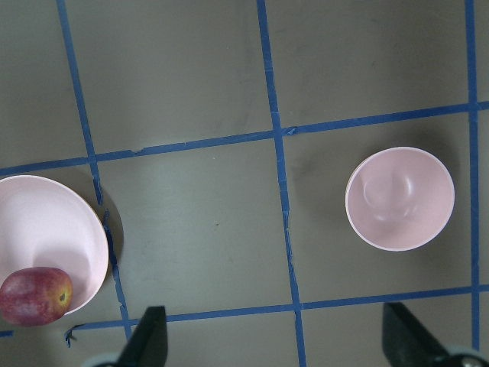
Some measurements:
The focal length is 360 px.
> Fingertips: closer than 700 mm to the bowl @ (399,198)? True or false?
true
